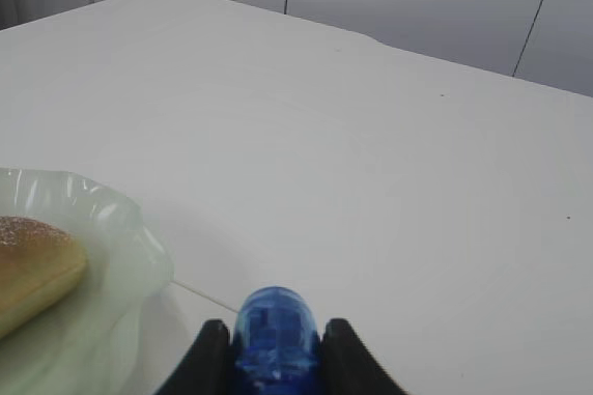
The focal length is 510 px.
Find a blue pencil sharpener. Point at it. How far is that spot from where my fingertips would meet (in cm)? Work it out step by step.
Where the fingertips would meet: pixel (272, 333), depth ≈ 12.1 cm
Blue pencil sharpener: pixel (274, 389), depth ≈ 9.5 cm
Ahead = object depth - fingertip depth = 9.5 - 12.1 = -2.6 cm
Right of the fingertips ≈ 0.0 cm
Down from the fingertips ≈ 0.5 cm
Distance = sqrt(ahead^2 + right^2 + down^2) = sqrt((-2.6)^2 + 0.0^2 + 0.5^2) = 2.6 cm
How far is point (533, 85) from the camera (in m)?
0.70
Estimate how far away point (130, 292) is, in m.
0.30
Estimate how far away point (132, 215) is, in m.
0.33
